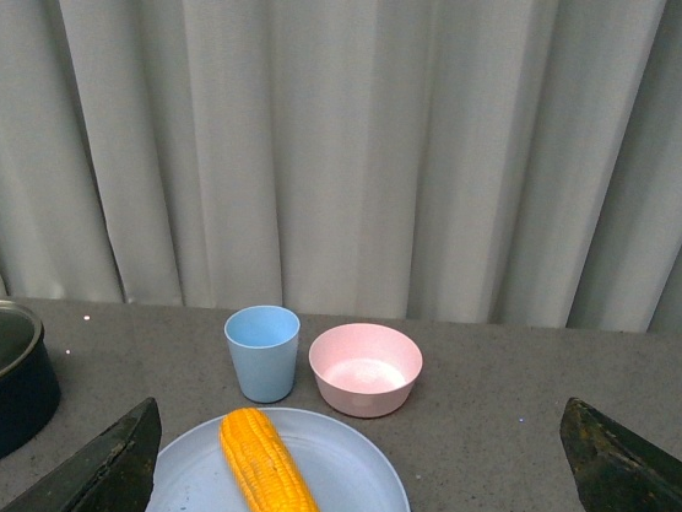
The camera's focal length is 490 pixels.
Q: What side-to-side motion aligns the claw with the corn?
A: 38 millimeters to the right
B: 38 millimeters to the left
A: B: 38 millimeters to the left
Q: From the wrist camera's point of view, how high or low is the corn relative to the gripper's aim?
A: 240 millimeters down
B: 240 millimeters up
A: A: 240 millimeters down
